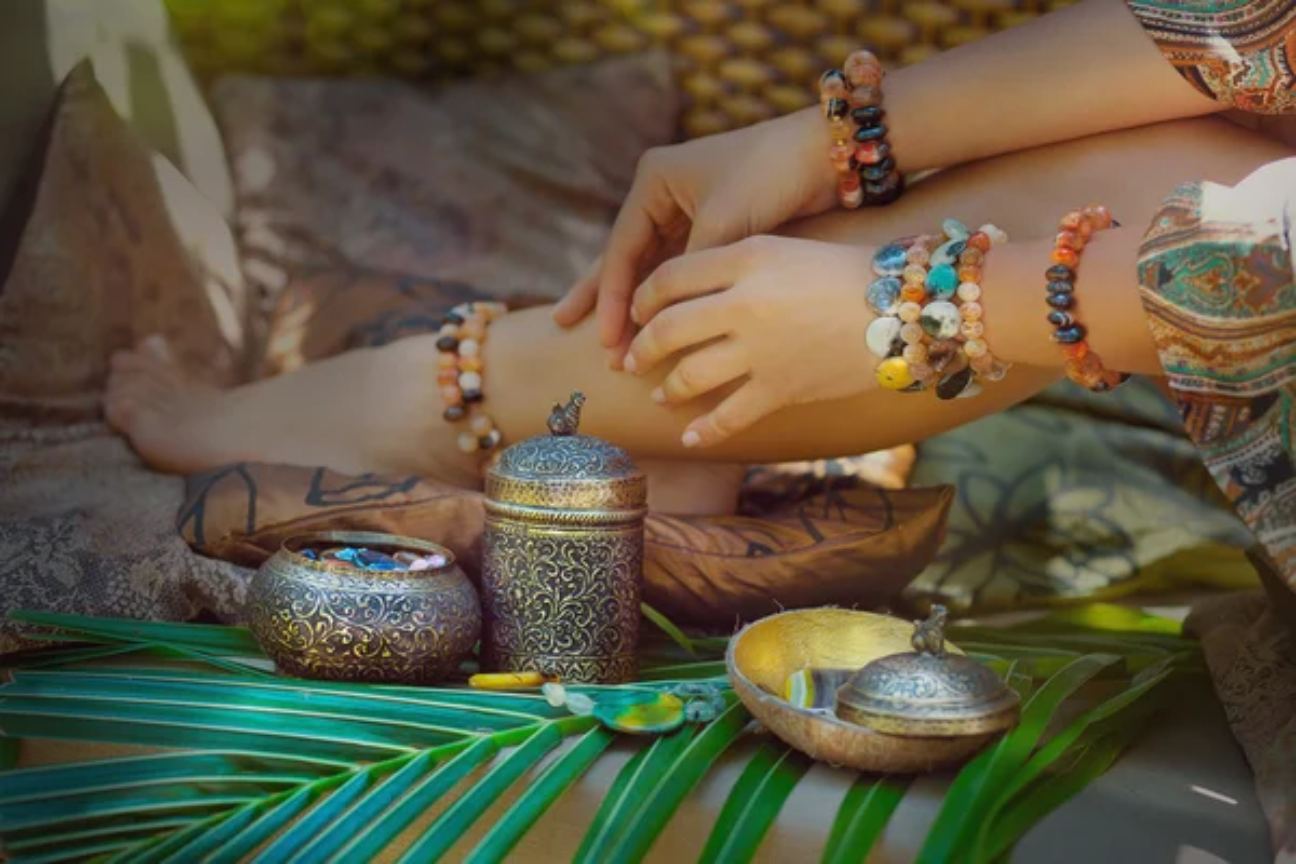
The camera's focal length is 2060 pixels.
The real width of the silver engraved jar is roughly 7.3 centimeters.
For the jar lid with finial at (929, 690), the width is 6.9 centimeters.
The span of the coconut shell bowl at (869, 690) along its longest direction is 11.7 centimeters.
